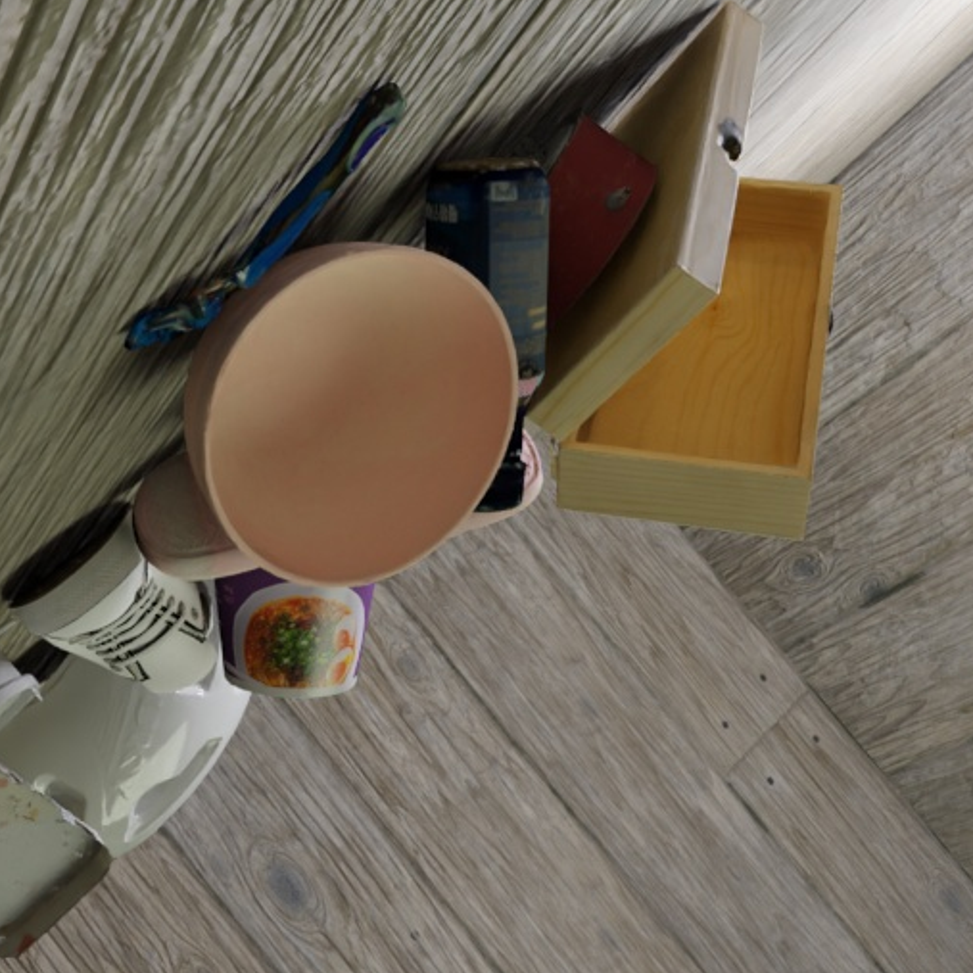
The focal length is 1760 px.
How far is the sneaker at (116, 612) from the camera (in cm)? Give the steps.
Opposite edges: (77, 565), (202, 688)
True size across the line of sight ≈ 10.3 cm
Size in pixels = √((202 - 77)² + (688 - 565)²) = 175 px
Distance = focal length · true size / size in pixels = 1760 · 10.3 / 175 = 103.6 cm
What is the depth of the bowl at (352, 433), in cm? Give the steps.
Opposite edges: (352, 243), (352, 584)
True size across the line of sight ≈ 14.5 cm
Size in pixels = 584 - 243 = 341 px
Distance = focal length · true size / size in pixels = 1760 · 14.5 / 341 = 74.8 cm
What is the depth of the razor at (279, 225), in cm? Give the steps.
Opposite edges: (138, 351), (404, 94)
True size across the line of sight ≈ 13.6 cm
Size in pixels = √((404 - 138)² + (351 - 94)²) = 370 px
Distance = focal length · true size / size in pixels = 1760 · 13.6 / 370 = 64.7 cm
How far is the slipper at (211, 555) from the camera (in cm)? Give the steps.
Opposite edges: (129, 519), (542, 493)
True size across the line of sight ≈ 22.2 cm
Size in pixels = √((542 - 129)² + (519 - 493)²) = 414 px
Distance = focal length · true size / size in pixels = 1760 · 22.2 / 414 = 94.4 cm
